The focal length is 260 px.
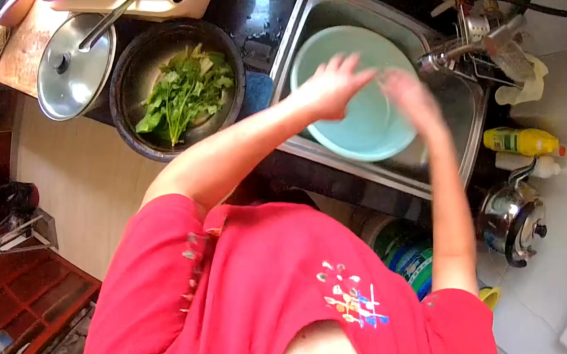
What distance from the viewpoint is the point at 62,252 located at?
1.478m

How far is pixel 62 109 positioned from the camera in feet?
1.303

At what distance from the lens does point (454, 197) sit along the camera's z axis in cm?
32.0

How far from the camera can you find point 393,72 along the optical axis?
0.389 meters

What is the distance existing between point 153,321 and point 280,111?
25.8cm

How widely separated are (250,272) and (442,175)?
0.984ft

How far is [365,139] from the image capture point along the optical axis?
658 millimetres

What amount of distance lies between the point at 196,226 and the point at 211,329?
96 mm

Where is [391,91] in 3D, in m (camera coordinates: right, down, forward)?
(0.183, -0.143, 0.391)

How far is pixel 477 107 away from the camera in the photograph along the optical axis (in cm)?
58.1

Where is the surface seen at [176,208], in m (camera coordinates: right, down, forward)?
(-0.097, 0.029, 0.217)

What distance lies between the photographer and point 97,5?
32.2cm

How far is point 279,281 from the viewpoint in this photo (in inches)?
8.63

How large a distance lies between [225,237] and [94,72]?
0.582m

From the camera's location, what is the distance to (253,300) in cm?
19.6

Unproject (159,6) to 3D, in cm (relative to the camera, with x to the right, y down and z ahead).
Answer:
(-21.9, -29.8, 34.0)
